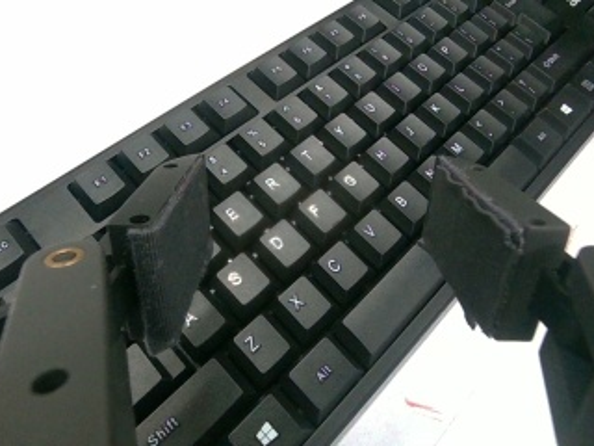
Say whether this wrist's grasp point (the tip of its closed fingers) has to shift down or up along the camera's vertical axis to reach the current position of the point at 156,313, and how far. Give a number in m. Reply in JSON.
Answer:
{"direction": "down", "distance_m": 0.023}

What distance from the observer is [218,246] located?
135 millimetres

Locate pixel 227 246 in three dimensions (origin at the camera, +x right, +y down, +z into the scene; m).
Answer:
(-0.024, 0.008, 0.139)

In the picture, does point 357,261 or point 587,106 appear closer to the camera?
point 357,261

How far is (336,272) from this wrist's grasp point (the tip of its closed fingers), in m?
0.037

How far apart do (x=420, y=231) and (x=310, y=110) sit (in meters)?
0.065

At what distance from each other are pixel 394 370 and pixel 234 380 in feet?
0.171

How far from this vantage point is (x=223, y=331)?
12.5 centimetres

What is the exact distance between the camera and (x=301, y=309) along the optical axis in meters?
0.130

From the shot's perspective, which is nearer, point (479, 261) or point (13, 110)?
point (479, 261)

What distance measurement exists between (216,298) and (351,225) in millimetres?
55

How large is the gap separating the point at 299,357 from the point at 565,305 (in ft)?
0.257

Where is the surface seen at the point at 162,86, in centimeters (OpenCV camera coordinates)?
(-6.4, -6.4, 18.9)

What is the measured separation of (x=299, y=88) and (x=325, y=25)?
0.040 metres

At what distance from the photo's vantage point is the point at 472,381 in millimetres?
145

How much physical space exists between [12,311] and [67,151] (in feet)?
0.406

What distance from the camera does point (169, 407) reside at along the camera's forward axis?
11.3 cm

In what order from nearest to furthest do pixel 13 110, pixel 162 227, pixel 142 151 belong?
pixel 162 227 → pixel 142 151 → pixel 13 110

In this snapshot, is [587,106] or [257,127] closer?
[257,127]

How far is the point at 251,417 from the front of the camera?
115 mm

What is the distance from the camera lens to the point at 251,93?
169 millimetres

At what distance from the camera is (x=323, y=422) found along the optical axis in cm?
12.1

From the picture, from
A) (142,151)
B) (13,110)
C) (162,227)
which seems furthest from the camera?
(13,110)

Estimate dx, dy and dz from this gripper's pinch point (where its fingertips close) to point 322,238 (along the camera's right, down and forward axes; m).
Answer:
(0.006, 0.010, 0.035)

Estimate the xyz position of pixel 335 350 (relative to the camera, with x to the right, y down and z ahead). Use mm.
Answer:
(12, 40, 127)

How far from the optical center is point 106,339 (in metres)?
0.058

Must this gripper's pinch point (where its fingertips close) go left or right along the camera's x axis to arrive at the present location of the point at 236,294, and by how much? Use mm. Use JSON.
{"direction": "left", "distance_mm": 23}
